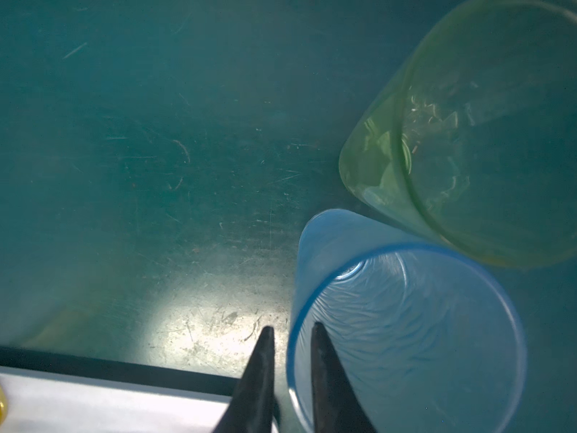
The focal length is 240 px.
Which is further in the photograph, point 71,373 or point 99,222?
point 71,373

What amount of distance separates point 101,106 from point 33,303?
0.187m

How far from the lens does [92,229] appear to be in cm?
22.4

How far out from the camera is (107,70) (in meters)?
0.203

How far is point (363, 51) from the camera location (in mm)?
197

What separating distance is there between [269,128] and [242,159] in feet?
0.113

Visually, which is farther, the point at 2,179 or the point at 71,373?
the point at 71,373

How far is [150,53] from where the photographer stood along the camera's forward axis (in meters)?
0.200

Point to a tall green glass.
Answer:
(501, 131)

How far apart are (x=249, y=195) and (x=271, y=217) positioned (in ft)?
0.089

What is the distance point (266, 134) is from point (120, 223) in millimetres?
155

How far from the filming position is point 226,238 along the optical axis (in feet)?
0.736

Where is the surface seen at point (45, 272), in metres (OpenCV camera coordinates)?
(-0.228, 0.048, 0.231)

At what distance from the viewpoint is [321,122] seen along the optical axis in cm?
20.6

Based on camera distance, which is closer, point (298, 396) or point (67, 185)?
point (298, 396)

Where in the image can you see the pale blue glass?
(408,337)

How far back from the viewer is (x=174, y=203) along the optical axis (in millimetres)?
220

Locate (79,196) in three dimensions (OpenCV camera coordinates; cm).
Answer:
(-19.1, -1.8, 22.0)

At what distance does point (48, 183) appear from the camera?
218mm
